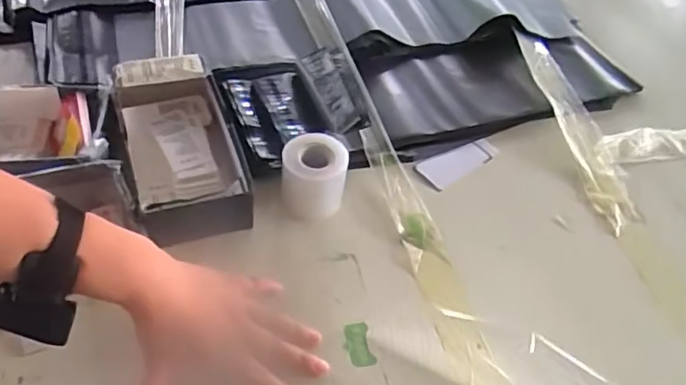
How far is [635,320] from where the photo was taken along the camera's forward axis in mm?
550

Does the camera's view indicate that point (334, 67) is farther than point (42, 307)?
Yes

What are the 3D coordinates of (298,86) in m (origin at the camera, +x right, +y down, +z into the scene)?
(-0.058, -0.137, 0.730)

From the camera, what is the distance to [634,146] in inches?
28.09

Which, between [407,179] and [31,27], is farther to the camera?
[31,27]

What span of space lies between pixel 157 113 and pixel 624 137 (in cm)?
56.3

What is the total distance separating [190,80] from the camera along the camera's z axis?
0.644 metres

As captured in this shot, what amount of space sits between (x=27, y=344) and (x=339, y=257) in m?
0.289

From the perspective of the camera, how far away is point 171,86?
2.111 ft

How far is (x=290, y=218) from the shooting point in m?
0.597

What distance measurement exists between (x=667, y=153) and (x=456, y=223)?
1.012ft

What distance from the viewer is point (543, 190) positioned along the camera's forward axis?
654mm

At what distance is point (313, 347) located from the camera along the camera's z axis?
50.5cm

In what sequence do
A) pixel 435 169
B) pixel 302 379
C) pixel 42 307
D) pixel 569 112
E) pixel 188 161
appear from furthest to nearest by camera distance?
pixel 569 112 > pixel 435 169 > pixel 188 161 > pixel 302 379 > pixel 42 307

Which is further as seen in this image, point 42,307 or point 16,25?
point 16,25

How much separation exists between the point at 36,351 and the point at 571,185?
569mm

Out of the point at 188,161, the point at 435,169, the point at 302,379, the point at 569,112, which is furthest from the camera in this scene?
the point at 569,112

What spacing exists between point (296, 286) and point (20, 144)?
341mm

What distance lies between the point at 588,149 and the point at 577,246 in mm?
153

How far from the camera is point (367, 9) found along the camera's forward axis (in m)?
0.874

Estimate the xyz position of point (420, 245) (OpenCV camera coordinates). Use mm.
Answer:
(79, 54, 594)

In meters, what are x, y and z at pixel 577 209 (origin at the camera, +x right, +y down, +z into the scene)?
(0.257, 0.018, 0.641)

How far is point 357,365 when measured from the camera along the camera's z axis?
502mm
